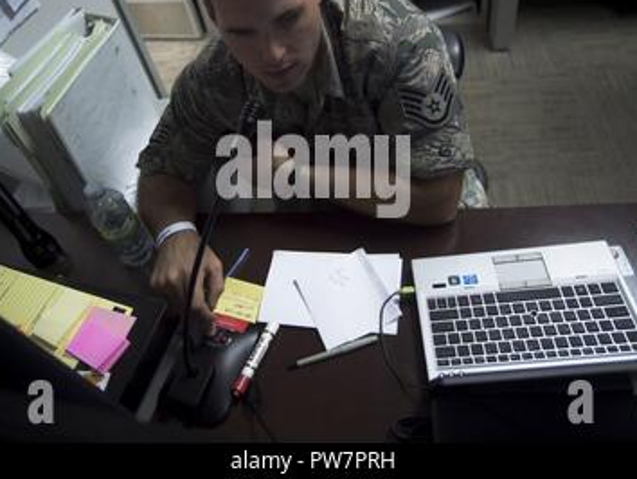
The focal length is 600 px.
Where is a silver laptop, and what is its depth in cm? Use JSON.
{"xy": [528, 316], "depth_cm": 78.1}
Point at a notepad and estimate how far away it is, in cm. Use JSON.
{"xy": [45, 308], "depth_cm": 86.6}
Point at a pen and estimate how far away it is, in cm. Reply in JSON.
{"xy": [335, 352], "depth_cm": 80.4}
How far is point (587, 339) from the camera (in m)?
0.749
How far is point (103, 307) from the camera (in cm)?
85.9
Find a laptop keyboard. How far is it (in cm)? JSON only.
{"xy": [533, 326], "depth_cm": 77.1}
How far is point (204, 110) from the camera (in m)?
1.089
